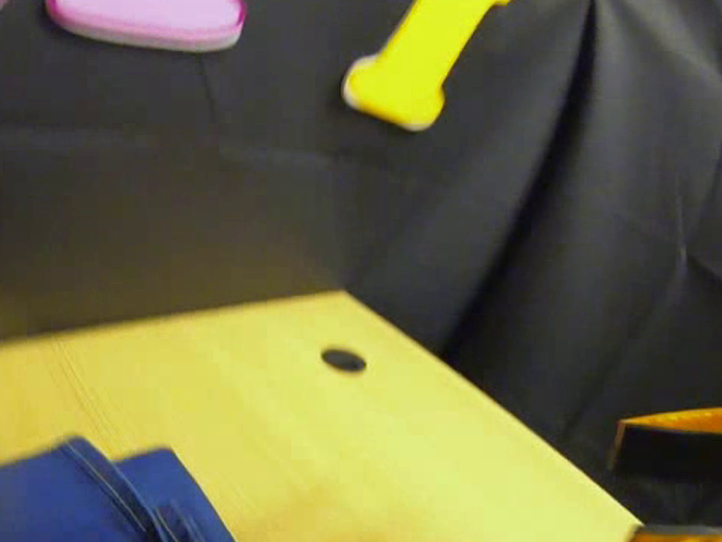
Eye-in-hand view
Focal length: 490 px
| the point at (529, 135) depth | 717 millimeters |
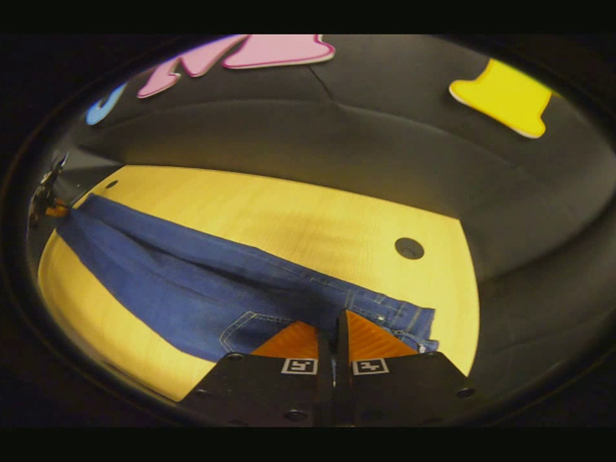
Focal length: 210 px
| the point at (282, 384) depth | 54 millimeters |
